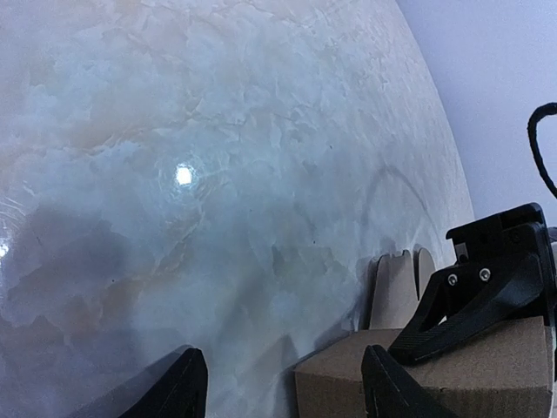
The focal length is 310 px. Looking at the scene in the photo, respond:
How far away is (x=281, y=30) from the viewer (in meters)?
0.17

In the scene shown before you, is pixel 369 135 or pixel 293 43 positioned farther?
pixel 369 135

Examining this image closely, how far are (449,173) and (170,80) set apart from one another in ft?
1.42

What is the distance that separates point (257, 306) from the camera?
0.12 meters

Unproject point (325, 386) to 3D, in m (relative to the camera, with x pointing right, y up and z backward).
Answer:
(0.019, -0.071, -0.109)

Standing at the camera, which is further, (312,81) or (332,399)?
(312,81)

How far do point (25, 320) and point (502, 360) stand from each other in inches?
5.74

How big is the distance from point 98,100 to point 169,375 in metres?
0.09

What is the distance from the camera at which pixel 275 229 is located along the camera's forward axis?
0.14m

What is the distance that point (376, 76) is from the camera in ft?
0.88

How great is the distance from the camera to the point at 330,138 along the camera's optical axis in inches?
7.22

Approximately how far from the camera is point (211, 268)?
110 mm

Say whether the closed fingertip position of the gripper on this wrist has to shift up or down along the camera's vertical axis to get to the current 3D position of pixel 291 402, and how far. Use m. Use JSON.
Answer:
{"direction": "down", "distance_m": 0.039}

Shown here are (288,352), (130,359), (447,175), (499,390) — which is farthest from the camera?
(447,175)

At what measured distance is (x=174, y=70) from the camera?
0.11m

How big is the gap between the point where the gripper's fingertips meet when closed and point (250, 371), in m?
0.03

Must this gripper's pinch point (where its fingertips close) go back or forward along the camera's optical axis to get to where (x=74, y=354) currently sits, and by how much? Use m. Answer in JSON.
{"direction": "back", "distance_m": 0.025}

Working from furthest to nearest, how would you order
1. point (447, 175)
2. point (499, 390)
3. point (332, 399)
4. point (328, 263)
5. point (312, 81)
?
point (447, 175), point (312, 81), point (328, 263), point (332, 399), point (499, 390)

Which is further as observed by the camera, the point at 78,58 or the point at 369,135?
the point at 369,135

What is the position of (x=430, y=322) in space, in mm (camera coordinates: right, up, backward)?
(65, -48, -115)

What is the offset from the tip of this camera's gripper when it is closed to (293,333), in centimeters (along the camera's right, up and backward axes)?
(0.5, -0.6, -3.9)

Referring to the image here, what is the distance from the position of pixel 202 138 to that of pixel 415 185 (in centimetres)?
23.6

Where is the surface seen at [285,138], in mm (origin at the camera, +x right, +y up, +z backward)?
(3, 36, -153)

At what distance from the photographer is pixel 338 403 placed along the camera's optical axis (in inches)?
4.10

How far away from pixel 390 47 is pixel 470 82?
1.027 ft

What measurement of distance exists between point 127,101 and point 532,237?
18.5 cm

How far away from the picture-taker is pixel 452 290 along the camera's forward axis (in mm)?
129
